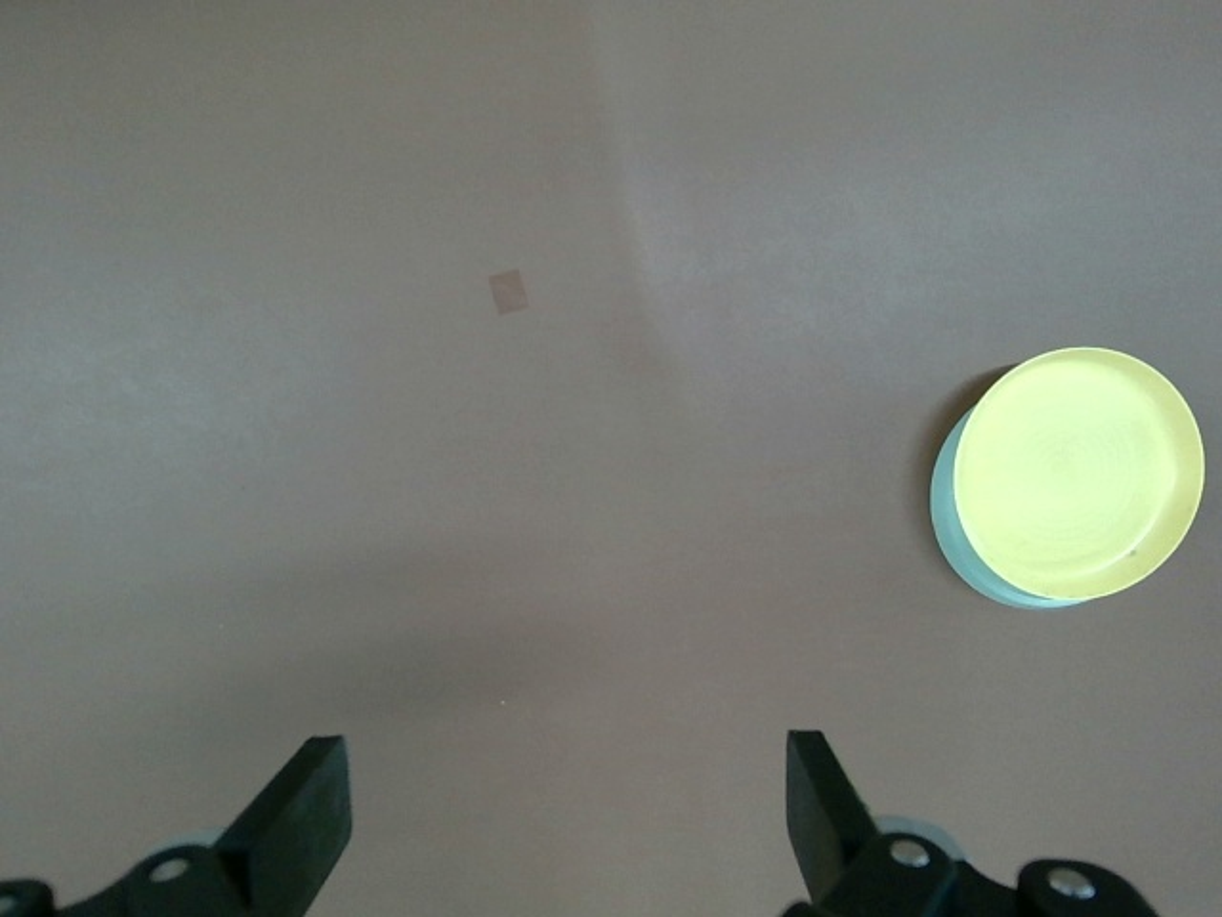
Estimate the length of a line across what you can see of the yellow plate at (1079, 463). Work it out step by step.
Real size ≈ 18.7 cm
Edges: (1079, 348), (1079, 598)
Apparent size = 598 − 348 = 250 px
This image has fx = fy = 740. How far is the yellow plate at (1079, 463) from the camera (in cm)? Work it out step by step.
Depth = focal length × real size / apparent size = 740 × 18.7 / 250 = 55.4 cm
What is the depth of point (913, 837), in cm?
10.6
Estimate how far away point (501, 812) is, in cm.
59.4
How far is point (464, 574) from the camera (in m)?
0.576
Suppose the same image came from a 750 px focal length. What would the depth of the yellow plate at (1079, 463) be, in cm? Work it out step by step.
Depth = focal length × real size / apparent size = 750 × 18.7 / 250 = 56.1 cm
